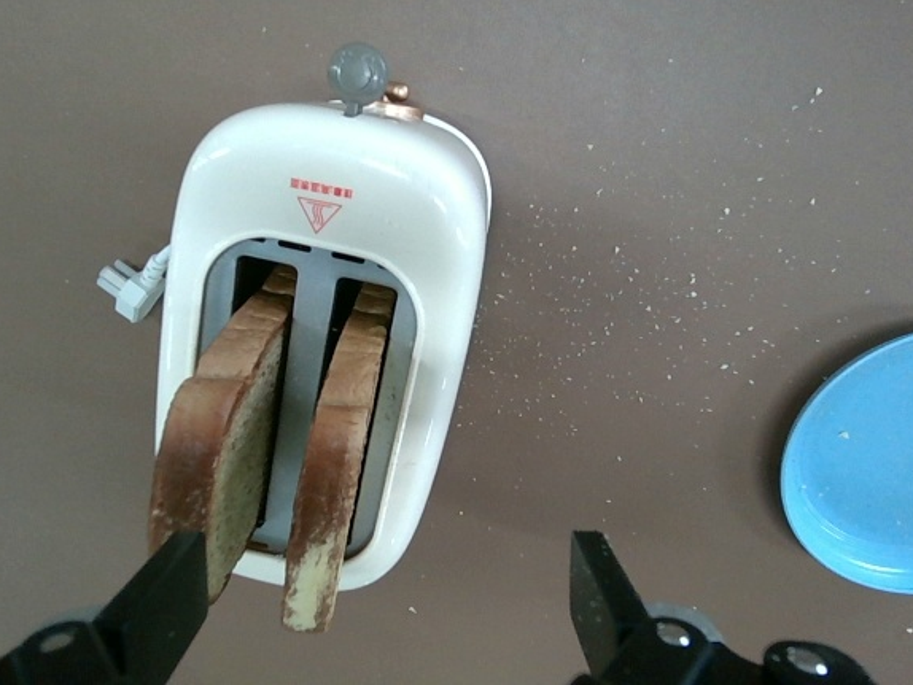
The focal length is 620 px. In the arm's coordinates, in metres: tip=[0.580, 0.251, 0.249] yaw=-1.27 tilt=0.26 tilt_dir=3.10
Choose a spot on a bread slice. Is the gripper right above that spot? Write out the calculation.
Bread slice: at (334, 455)
Going straight down, the gripper lands at: (424, 386)
Error right in the image ≈ -0.024 m
Error up in the image ≈ 0.005 m (measured in the arm's xy plane; from this camera angle, the point appears below the landing spot)
Image right, in the arm's axes = (cos(yaw), sin(yaw)) = (cos(-1.27), sin(-1.27)) = (0.296, -0.955)
Image up, in the arm's axes = (-sin(yaw), cos(yaw)) = (0.955, 0.296)
Move = error right × image right + error up × image up = -0.024 × (0.296, -0.955) + 0.005 × (0.955, 0.296) = (-0.002, 0.024) m
New position = tip + move = (0.580, 0.251) + (-0.002, 0.024) = (0.578, 0.275) m
Distance to move = √((-0.002)² + 0.024²) = 0.024 m
Lined up (within 0.02 m)? 0.024 ≥ 0.02, so no
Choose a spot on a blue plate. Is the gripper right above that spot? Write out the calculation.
Blue plate: at (858, 463)
Going straight down, the gripper lands at: (424, 386)
Error right in the image ≈ 0.280 m
Error up in the image ≈ -0.128 m
Image right, in the arm's axes = (cos(yaw), sin(yaw)) = (cos(-1.27), sin(-1.27)) = (0.296, -0.955)
Image up, in the arm's axes = (-sin(yaw), cos(yaw)) = (0.955, 0.296)
Move = error right × image right + error up × image up = 0.280 × (0.296, -0.955) + (-0.128) × (0.955, 0.296) = (-0.039, -0.305) m
New position = tip + move = (0.580, 0.251) + (-0.039, -0.305) = (0.541, -0.054) m
Distance to move = √((-0.039)² + (-0.305)²) = 0.307 m
Lined up (within 0.02 m)? 0.307 ≥ 0.02, so no
